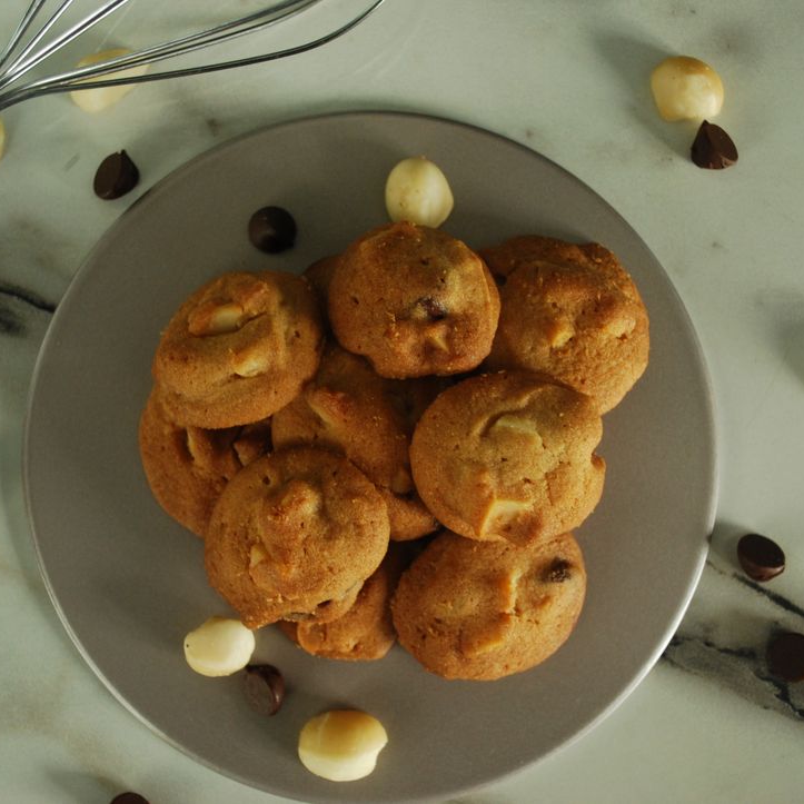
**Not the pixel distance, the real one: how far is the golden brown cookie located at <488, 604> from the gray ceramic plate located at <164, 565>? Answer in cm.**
9.0 centimeters

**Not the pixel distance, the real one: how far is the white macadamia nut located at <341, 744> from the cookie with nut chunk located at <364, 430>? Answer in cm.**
8.7 centimeters

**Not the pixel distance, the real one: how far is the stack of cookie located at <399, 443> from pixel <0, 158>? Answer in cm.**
14.5 centimeters

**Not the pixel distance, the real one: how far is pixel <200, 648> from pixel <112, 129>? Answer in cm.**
14.5 centimeters

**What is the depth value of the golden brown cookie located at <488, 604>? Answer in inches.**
14.2 inches

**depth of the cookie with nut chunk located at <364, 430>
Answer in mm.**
353 millimeters

